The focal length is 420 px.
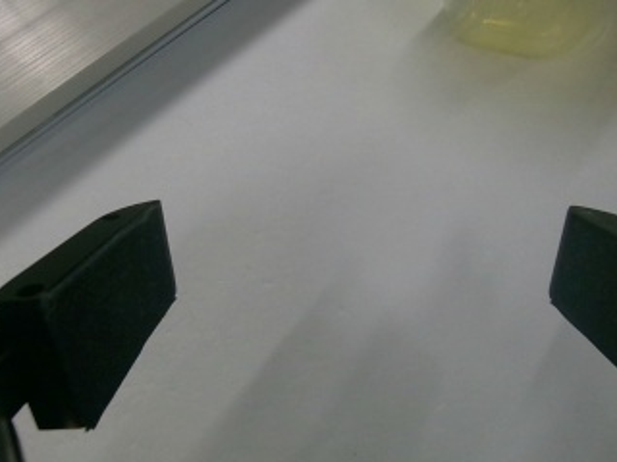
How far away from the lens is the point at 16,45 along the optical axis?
233 millimetres

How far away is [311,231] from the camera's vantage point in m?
0.159

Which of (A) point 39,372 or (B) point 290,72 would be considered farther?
(B) point 290,72

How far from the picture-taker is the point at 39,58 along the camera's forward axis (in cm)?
22.2

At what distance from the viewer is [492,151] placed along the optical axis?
16.5 centimetres

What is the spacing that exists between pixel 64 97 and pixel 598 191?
0.240 meters

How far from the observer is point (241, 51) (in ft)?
0.733

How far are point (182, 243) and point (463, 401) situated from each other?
11.4 centimetres

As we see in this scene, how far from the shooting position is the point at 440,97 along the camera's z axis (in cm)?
18.5

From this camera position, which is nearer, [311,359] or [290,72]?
[311,359]

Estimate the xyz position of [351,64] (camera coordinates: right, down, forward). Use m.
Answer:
(0.022, -0.082, 0.205)

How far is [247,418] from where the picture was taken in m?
0.128

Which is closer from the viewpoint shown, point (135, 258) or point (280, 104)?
point (135, 258)

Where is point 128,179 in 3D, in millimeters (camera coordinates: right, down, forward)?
(-78, -22, 187)

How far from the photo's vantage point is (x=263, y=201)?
0.170 metres

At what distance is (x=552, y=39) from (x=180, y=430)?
0.229 metres

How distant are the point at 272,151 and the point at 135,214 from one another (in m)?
0.101
